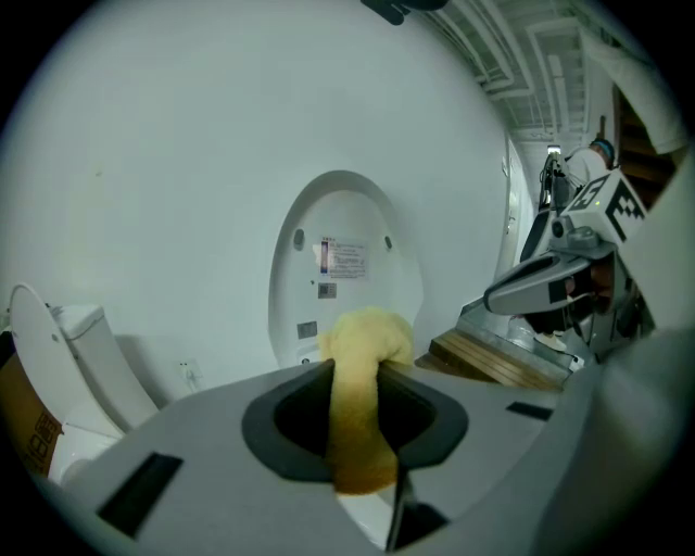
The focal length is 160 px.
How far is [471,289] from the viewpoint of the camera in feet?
3.829

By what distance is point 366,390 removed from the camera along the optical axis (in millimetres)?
84

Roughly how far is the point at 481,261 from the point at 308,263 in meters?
1.432

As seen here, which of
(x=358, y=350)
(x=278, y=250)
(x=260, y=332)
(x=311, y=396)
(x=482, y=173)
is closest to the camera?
(x=311, y=396)

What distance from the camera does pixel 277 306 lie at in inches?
13.55

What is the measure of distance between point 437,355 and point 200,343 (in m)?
1.277

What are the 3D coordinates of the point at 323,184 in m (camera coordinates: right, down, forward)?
(-0.062, -0.233, 0.366)

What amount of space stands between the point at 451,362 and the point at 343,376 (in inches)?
46.00

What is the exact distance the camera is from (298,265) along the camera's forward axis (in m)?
0.366

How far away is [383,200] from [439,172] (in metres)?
0.464

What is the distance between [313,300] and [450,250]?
0.820 meters

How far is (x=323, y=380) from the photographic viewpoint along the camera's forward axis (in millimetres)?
87

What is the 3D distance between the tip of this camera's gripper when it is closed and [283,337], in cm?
30.0

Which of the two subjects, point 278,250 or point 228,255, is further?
point 228,255

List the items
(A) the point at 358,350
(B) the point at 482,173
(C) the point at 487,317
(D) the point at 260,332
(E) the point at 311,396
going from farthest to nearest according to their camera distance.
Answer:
1. (C) the point at 487,317
2. (B) the point at 482,173
3. (D) the point at 260,332
4. (A) the point at 358,350
5. (E) the point at 311,396

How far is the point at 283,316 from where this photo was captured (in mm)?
352

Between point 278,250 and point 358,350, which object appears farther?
point 278,250

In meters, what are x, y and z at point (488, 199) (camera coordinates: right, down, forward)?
(1.108, -0.634, 0.988)

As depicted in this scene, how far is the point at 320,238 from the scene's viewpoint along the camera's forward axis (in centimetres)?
39.1

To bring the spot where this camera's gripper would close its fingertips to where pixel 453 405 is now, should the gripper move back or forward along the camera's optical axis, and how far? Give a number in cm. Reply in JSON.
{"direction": "back", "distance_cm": 6.2}

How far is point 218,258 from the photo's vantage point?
346mm

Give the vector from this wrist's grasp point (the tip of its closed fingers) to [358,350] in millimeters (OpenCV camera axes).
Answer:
(-1, -8, -12)

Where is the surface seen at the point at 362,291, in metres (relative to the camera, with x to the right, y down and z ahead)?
(0.039, 0.035, 0.455)

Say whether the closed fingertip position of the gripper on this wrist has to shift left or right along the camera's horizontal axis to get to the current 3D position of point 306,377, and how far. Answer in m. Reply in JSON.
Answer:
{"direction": "left", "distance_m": 0.031}

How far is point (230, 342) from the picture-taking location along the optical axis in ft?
1.338

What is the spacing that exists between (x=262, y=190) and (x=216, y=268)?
22.8cm

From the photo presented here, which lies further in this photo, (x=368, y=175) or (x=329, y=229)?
(x=368, y=175)
